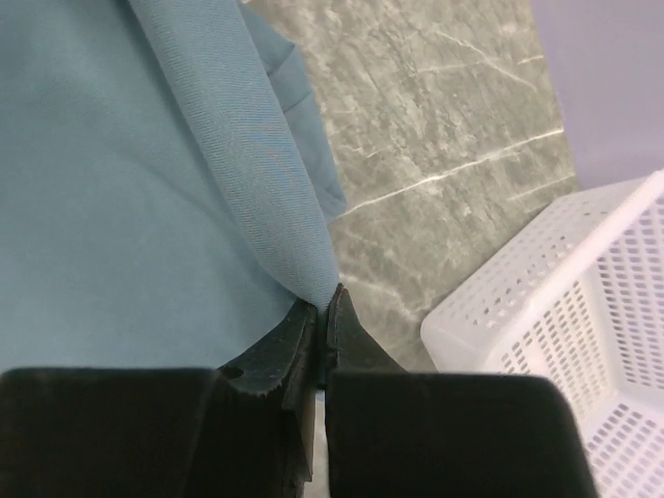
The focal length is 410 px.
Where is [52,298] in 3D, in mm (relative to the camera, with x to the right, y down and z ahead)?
(-134, 24, 187)

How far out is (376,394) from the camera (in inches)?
1.28

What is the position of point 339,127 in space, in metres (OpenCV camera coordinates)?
(0.000, -0.078, 0.267)

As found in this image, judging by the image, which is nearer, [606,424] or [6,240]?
[6,240]

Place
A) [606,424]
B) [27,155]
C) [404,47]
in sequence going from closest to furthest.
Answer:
1. [27,155]
2. [404,47]
3. [606,424]

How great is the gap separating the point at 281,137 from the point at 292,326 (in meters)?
0.072

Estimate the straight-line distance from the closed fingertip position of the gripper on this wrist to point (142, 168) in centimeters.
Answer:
11.2

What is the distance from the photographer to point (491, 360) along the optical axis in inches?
8.54

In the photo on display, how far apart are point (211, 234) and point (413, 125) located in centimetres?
16.7

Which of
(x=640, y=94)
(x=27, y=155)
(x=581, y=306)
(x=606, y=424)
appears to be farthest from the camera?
(x=606, y=424)

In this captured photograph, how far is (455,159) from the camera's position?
31.7 cm

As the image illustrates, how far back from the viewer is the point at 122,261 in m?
0.196

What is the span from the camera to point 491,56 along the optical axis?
1.031 feet

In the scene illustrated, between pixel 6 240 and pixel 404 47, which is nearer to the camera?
pixel 6 240

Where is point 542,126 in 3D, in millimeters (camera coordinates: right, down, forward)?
(176, -105, 354)

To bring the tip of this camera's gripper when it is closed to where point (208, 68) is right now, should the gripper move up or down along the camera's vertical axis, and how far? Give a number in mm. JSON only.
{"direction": "up", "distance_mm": 78}

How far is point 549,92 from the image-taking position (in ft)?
1.150

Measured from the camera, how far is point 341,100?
0.265 meters

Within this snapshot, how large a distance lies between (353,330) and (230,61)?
3.95 inches

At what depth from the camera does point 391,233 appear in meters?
0.301

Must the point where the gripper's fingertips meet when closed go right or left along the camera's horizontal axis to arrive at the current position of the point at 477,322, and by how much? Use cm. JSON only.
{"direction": "right", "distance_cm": 9.2}

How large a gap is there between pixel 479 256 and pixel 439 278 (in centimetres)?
4.5

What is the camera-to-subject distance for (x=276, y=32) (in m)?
0.229

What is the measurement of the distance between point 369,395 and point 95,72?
19.9cm

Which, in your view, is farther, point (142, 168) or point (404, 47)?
point (404, 47)

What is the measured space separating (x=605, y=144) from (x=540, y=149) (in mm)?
54

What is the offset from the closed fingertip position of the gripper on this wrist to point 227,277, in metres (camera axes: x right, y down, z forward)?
(-0.054, -0.002, 0.064)
